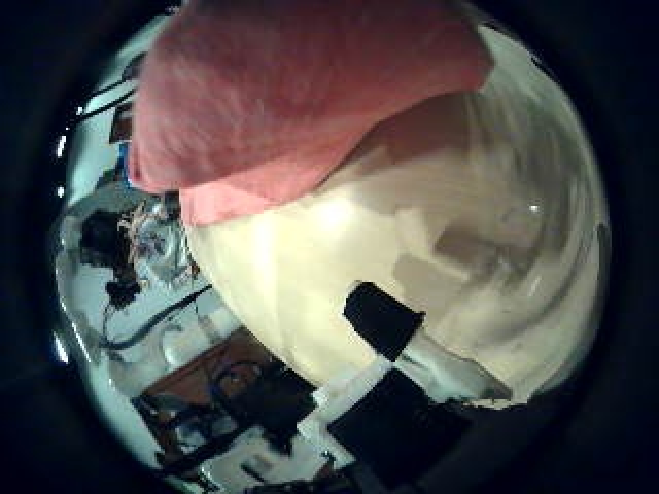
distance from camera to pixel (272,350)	33.9 centimeters
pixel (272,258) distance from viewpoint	19.2 centimeters
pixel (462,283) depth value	8.3 centimeters
